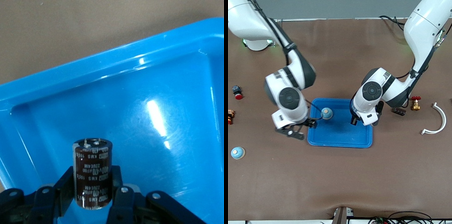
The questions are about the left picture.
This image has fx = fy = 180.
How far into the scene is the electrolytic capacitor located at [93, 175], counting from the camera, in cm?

about 12.7 centimeters

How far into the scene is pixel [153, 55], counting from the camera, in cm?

about 15.5 centimeters

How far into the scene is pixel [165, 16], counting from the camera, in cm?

about 17.0 centimeters

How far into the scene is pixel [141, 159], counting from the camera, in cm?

about 20.8 centimeters

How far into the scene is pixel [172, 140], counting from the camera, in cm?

about 20.2 centimeters

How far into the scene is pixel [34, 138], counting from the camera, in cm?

about 20.2 centimeters

